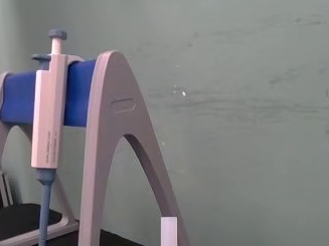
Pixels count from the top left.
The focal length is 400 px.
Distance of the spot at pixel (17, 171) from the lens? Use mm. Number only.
1705
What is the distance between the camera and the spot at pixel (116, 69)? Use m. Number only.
0.375
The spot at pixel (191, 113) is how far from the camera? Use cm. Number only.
83.3
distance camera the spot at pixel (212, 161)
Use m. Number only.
0.815
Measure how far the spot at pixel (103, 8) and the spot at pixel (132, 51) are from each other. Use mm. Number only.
148
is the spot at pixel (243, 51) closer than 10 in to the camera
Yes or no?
No
